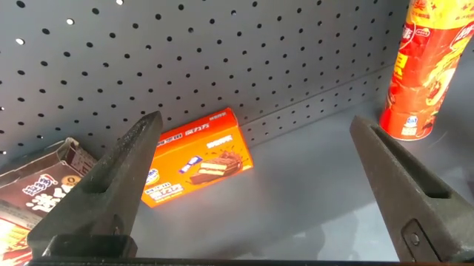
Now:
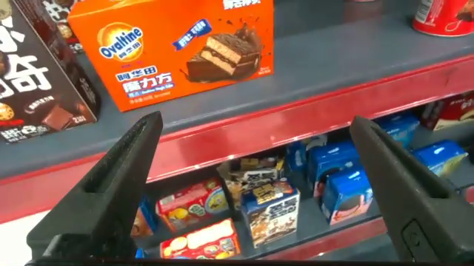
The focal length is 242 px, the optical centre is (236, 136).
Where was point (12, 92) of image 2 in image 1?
out of view
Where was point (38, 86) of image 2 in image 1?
out of view
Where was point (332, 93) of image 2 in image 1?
out of view
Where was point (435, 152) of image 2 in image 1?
out of view
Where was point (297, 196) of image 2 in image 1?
out of view
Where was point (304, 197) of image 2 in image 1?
out of view
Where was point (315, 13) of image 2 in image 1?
[347, 169]
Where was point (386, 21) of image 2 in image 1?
hidden
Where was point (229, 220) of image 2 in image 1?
out of view
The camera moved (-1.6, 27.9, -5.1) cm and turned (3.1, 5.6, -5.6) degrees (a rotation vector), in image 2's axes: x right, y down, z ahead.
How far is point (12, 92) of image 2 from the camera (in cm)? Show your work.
In image 1: out of view, so can't triangulate
Estimated depth ≈ 21.2 cm
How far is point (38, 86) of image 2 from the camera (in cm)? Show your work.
In image 1: out of view, so can't triangulate
Estimated depth ≈ 21.4 cm
